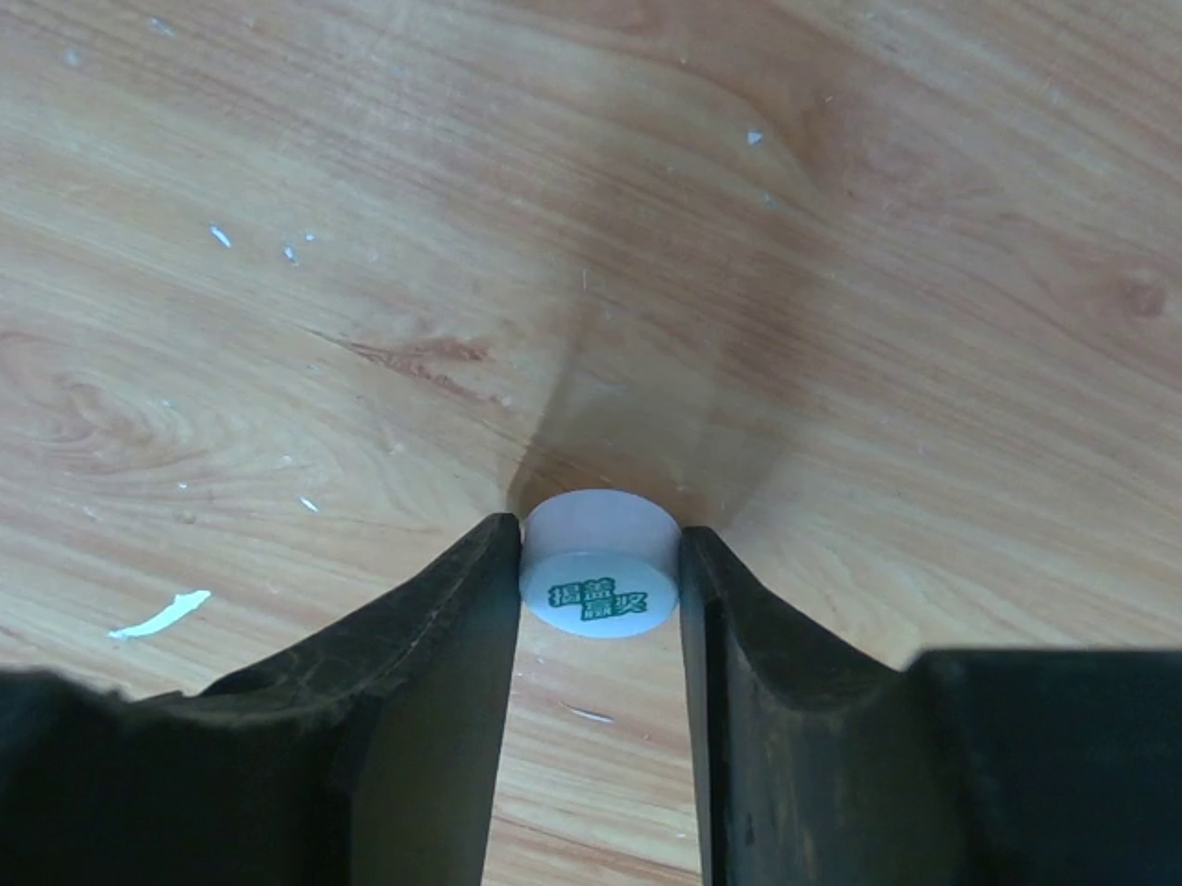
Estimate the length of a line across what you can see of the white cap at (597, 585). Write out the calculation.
Actual size ≈ 2.8 cm
Opposite edges: (596, 637), (601, 490)
Apparent size = sqrt((601 - 596)^2 + (637 - 490)^2) = 147 px
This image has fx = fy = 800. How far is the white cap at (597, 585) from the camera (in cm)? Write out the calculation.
Distance = focal length * actual size / apparent size = 800 * 2.8 / 147 = 15.2 cm
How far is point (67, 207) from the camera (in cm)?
12.1
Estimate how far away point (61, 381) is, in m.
0.140
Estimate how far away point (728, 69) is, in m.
0.104
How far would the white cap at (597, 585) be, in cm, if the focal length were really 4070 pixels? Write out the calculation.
Distance = focal length * actual size / apparent size = 4070 * 2.8 / 147 = 77.5 cm
